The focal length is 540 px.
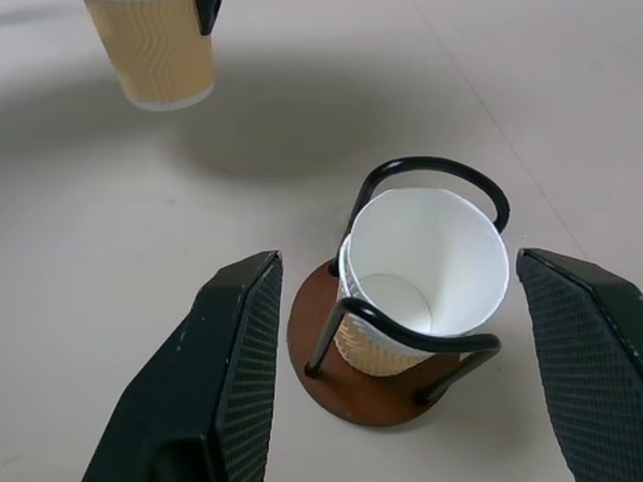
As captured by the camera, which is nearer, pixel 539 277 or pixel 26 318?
pixel 539 277

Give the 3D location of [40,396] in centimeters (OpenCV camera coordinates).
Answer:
(-14.7, 8.1, 29.2)

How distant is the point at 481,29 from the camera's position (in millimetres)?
468

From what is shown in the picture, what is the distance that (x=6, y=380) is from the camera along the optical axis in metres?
0.294

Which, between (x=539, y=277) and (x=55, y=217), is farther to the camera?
(x=55, y=217)

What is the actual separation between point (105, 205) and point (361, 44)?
0.238 metres

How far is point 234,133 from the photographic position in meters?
0.380

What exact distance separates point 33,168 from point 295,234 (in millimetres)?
174

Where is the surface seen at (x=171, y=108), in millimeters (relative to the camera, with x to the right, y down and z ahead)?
(-89, -79, 320)

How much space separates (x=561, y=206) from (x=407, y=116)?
13.3cm

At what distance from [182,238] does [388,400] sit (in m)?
0.158

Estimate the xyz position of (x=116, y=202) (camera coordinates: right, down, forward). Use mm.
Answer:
(-130, -24, 347)

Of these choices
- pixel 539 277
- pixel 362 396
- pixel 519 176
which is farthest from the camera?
pixel 519 176

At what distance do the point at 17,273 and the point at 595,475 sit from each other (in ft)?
1.071

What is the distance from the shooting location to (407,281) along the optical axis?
1.002ft

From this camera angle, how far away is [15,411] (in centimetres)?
28.8

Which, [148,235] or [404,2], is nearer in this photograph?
[148,235]

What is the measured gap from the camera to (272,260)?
97mm

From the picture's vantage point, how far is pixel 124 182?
35.4cm

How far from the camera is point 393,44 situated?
444mm

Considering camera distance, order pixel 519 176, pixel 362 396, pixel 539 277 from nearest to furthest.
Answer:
pixel 539 277, pixel 362 396, pixel 519 176

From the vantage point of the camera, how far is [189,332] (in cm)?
7.2

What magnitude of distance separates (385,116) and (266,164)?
0.102m
